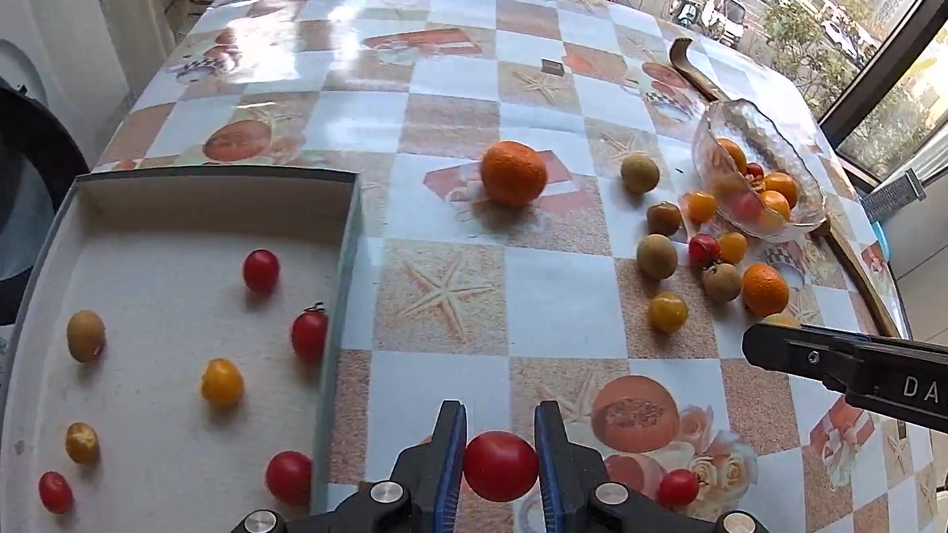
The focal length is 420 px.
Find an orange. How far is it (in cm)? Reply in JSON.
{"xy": [513, 172], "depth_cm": 22.0}
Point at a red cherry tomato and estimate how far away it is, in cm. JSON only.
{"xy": [498, 462], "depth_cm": 10.5}
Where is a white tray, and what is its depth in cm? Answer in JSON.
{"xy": [193, 456], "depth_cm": 14.6}
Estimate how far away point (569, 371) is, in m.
0.209
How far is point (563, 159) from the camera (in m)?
0.272
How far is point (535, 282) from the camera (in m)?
0.227
